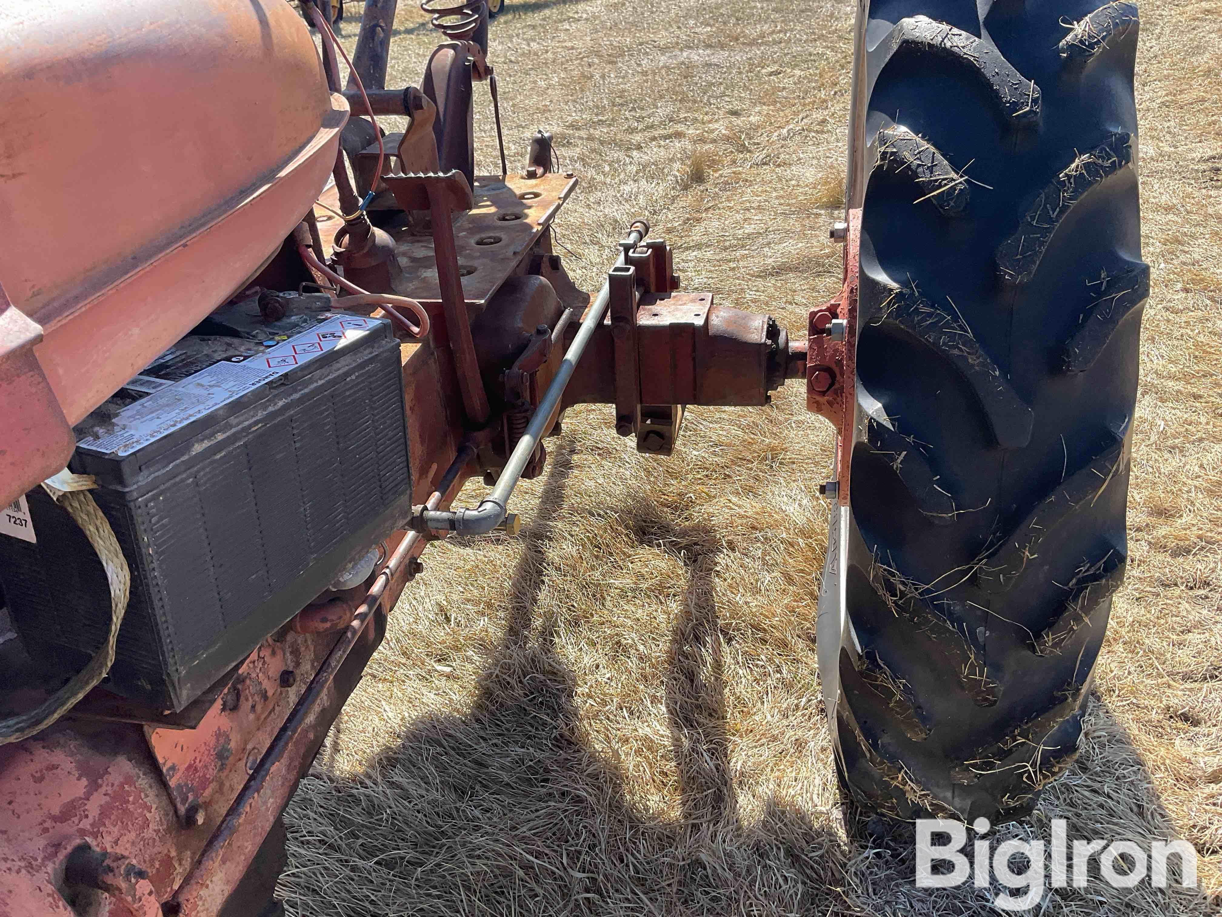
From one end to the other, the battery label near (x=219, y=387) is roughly 30 cm.
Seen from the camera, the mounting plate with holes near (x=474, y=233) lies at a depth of 223 cm.
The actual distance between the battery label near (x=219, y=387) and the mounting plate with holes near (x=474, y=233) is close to 86 cm.
